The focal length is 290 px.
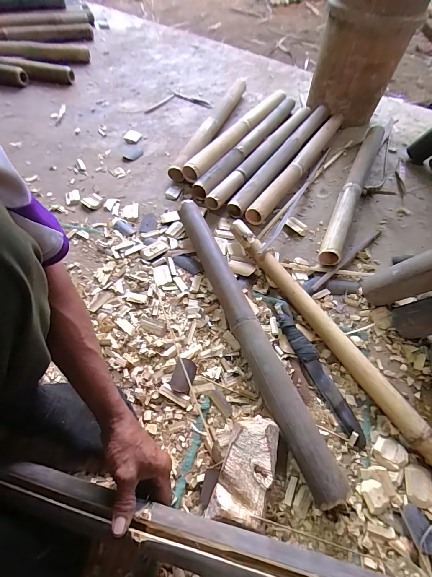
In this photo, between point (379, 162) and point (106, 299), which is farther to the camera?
point (379, 162)

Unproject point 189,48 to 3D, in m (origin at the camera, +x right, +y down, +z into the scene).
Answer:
(-0.124, -1.106, 1.344)

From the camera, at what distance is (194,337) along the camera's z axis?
23.10 inches

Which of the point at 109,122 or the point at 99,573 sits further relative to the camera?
the point at 109,122

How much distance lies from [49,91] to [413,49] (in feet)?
6.92

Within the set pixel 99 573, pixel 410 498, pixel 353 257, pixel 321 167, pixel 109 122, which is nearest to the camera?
pixel 99 573

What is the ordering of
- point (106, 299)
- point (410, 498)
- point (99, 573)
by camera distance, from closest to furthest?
point (99, 573) → point (410, 498) → point (106, 299)

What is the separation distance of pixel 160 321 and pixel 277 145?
2.225ft

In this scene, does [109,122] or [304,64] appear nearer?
[109,122]

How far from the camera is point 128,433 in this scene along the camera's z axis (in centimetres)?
38.5

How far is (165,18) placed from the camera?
2.14 m

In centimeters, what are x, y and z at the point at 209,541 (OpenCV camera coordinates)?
(-0.7, 30.6, 35.3)

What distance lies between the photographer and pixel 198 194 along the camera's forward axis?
2.630 feet

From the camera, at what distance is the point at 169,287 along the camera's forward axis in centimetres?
64.9

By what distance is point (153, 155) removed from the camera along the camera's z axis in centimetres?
92.8

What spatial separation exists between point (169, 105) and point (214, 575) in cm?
128.0

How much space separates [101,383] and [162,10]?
276.5 centimetres

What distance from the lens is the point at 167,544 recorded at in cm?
35.2

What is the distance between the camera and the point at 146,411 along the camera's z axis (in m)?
0.51

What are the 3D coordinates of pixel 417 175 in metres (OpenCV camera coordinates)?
(0.624, -0.349, 0.901)

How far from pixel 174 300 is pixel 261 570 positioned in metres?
0.45

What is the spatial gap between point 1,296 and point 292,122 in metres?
1.07

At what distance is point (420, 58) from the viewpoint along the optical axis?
5.937 ft
